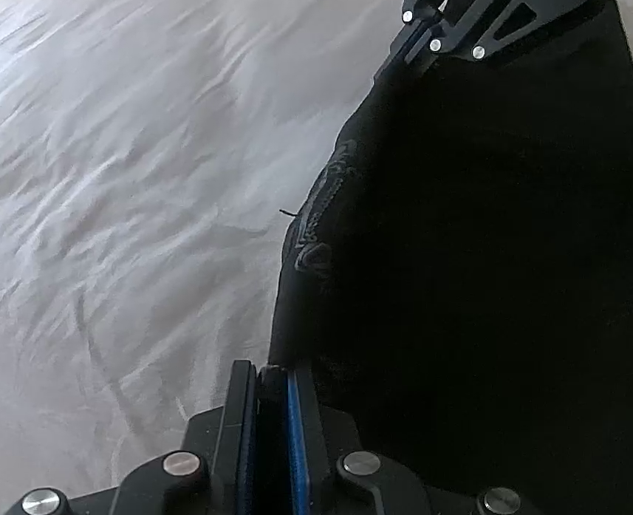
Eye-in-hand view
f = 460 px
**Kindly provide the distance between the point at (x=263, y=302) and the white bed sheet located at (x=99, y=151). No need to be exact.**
The direct distance between the point at (x=263, y=302) and the white bed sheet located at (x=99, y=151) works out to 0.21 m.

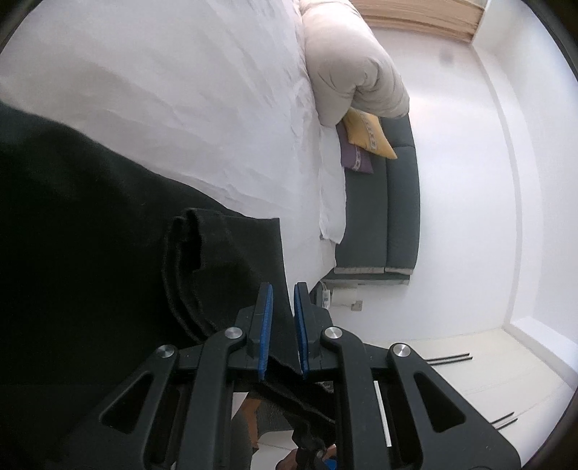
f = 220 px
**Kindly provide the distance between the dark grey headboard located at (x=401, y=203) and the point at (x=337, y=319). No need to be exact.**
The direct distance between the dark grey headboard located at (x=401, y=203) and the point at (x=337, y=319) works out to 1.07 m.

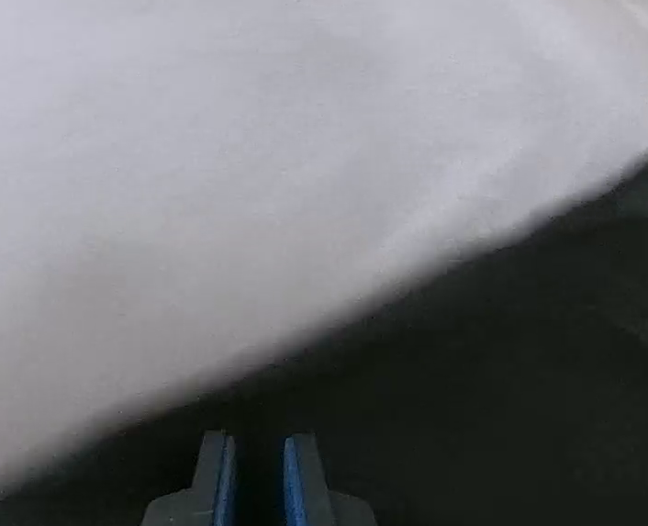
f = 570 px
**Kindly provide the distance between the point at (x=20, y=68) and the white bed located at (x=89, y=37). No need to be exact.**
The direct distance between the point at (x=20, y=68) and the white bed located at (x=89, y=37) works out to 0.04 m.

